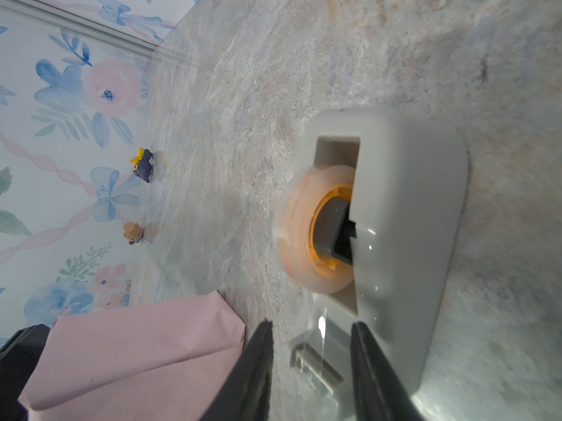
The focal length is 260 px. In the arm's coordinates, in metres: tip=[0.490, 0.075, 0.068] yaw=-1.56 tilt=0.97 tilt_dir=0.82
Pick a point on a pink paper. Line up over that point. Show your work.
Pink paper: pixel (140, 363)
Going straight down, the gripper lands at: (399, 305)
Offset right in the picture ≈ -0.165 m
Offset up in the picture ≈ -0.057 m
Picture right, in the arm's axes = (cos(yaw), sin(yaw)) = (cos(-1.56), sin(-1.56)) = (0.011, -1.000)
Picture up, in the arm's axes = (-sin(yaw), cos(yaw)) = (1.000, 0.011)
Move = offset right * picture right + offset up * picture up = -0.165 * (0.011, -1.000) + (-0.057) * (1.000, 0.011) = (-0.059, 0.164) m
New position = tip + move = (0.490, 0.075) + (-0.059, 0.164) = (0.431, 0.239) m
Distance to move = sqrt((-0.059)^2 + 0.164^2) = 0.174 m
Lined up to begin with (within 0.02 m)? 0.174 >= 0.02, so no
